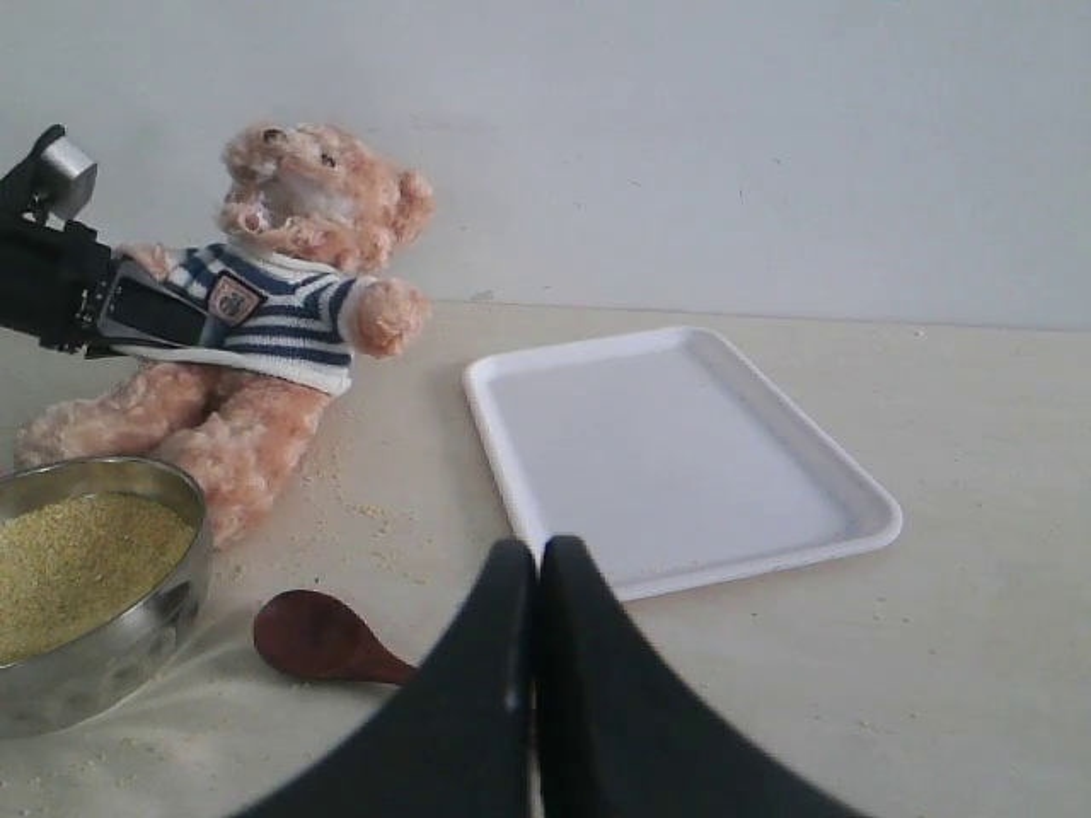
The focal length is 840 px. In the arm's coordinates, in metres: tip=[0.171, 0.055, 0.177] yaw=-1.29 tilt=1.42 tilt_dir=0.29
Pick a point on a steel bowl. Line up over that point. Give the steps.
Steel bowl: at (55, 689)
Spot straight below the gripper: below the picture
Gap right in the picture ≈ -0.186 m
Gap up in the picture ≈ 0.127 m
Picture right, in the arm's axes = (cos(yaw), sin(yaw)) = (cos(-1.29), sin(-1.29)) = (0.277, -0.961)
Picture up, in the arm's axes = (-sin(yaw), cos(yaw)) = (0.961, 0.277)
Move = gap right × picture right + gap up × picture up = -0.186 × (0.277, -0.961) + 0.127 × (0.961, 0.277) = (0.071, 0.214) m
New position = tip + move = (0.171, 0.055) + (0.071, 0.214) = (0.242, 0.269) m
Distance to move = √(0.071² + 0.214²) = 0.225 m
Lined up already (within 0.02 m)? 0.225 ≥ 0.02, so no
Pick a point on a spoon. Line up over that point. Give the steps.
Spoon: at (309, 634)
Spot straight below the gripper: below the picture
Gap right in the picture ≈ -0.113 m
Gap up in the picture ≈ 0.182 m
Picture right, in the arm's axes = (cos(yaw), sin(yaw)) = (cos(-1.29), sin(-1.29)) = (0.277, -0.961)
Picture up, in the arm's axes = (-sin(yaw), cos(yaw)) = (0.961, 0.277)
Move = gap right × picture right + gap up × picture up = -0.113 × (0.277, -0.961) + 0.182 × (0.961, 0.277) = (0.144, 0.159) m
New position = tip + move = (0.171, 0.055) + (0.144, 0.159) = (0.315, 0.214) m
Distance to move = √(0.144² + 0.159²) = 0.215 m
Lined up already (within 0.02 m)? 0.215 ≥ 0.02, so no
